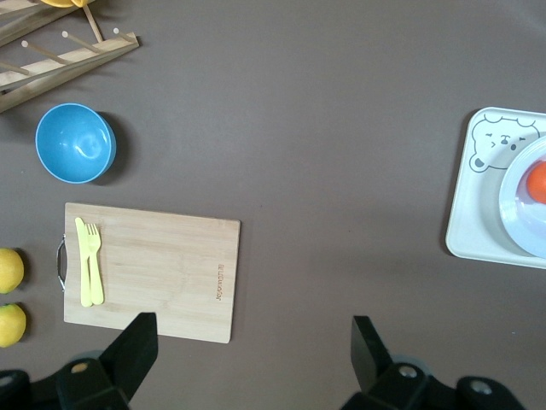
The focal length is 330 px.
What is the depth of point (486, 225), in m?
0.592
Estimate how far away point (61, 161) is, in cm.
58.4
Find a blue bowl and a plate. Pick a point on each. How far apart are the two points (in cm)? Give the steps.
Blue bowl: at (74, 137), depth ≈ 59.1 cm
Plate: at (522, 213), depth ≈ 58.7 cm
Difference in the image plane ≈ 81.7 cm
Depth difference = 59.1 − 58.7 = 0.4 cm
Distance = √(difference in the image plane² + depth difference²) = √(81.7² + 0.4²) = 81.7 cm
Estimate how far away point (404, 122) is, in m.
0.580
